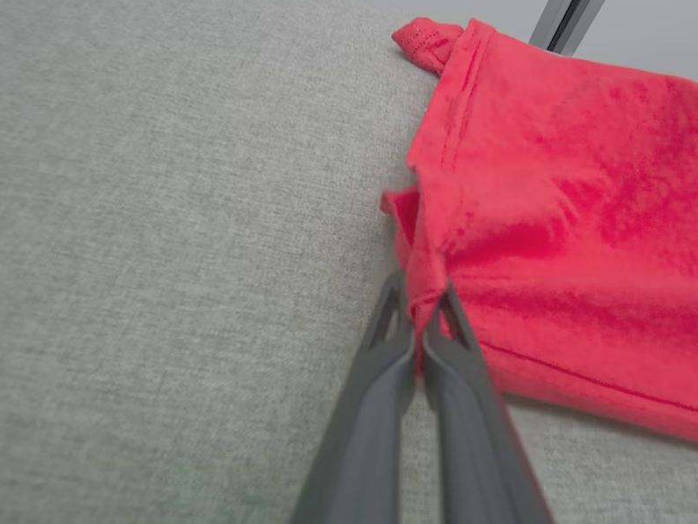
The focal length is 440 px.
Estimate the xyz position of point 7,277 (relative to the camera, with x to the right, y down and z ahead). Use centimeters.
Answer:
(-9.1, 0.4, 13.2)

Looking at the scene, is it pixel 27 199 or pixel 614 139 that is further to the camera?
pixel 614 139

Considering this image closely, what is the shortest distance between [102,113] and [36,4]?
9.6 centimetres

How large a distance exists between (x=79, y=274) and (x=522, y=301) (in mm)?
129

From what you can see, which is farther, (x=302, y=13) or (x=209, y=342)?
(x=302, y=13)

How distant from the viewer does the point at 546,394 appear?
122 millimetres

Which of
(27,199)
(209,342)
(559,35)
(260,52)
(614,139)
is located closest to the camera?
(209,342)

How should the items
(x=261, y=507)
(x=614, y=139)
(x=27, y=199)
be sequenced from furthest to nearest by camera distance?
1. (x=614, y=139)
2. (x=27, y=199)
3. (x=261, y=507)

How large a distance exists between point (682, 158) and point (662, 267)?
0.174ft

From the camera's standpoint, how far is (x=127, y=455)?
10.9 centimetres

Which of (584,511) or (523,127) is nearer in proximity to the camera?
(584,511)

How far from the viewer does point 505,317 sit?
129 mm

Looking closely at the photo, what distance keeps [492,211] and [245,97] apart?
0.389ft

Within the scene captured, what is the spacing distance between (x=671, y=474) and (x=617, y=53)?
0.630m

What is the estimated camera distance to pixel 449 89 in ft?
0.656

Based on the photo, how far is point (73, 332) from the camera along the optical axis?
0.409 feet

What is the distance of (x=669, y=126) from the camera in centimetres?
16.6

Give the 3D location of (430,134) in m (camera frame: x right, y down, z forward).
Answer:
(0.034, -0.054, 0.180)

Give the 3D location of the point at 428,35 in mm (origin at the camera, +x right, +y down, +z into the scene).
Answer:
(43, -124, 230)

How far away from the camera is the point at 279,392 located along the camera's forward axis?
119mm

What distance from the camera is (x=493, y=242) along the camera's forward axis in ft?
0.440

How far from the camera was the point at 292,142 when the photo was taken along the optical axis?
177mm
